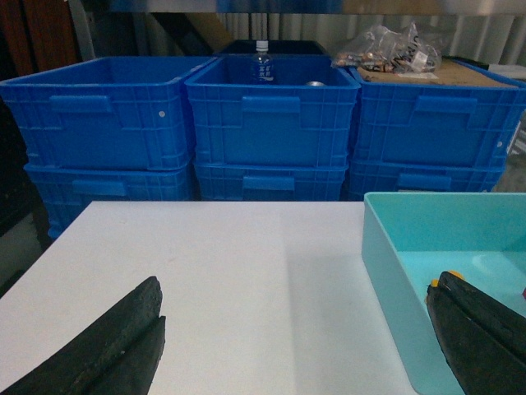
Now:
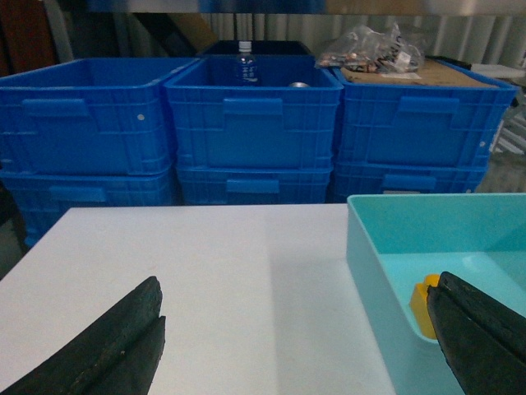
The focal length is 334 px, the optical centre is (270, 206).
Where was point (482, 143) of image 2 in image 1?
[500, 143]
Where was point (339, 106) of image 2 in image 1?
[356, 105]
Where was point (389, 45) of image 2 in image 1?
[407, 45]
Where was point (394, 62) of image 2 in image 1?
[410, 61]
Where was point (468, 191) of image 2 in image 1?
[485, 191]
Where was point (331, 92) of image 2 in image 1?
[348, 91]
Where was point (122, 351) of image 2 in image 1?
on the gripper
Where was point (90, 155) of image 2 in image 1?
[112, 150]
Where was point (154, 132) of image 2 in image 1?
[174, 129]
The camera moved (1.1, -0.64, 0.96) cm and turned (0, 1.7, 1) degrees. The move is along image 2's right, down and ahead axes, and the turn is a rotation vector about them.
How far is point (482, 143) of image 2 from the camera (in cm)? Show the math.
Same point in image 1: (500, 143)
Lens distortion: small
Without the rotation = (500, 143) rotated by (0, -1.7, -1) degrees = (485, 140)
Parallax in x = 485 − 482 = 3 px, too small to triangulate
Estimated depth ≈ 65.0 cm
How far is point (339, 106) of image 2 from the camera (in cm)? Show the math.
Same point in image 1: (356, 105)
Lens distortion: small
Without the rotation = (356, 105) rotated by (0, -1.7, -1) degrees = (344, 104)
Parallax in x = 344 − 339 = 5 px, too small to triangulate
Estimated depth ≈ 64.5 cm
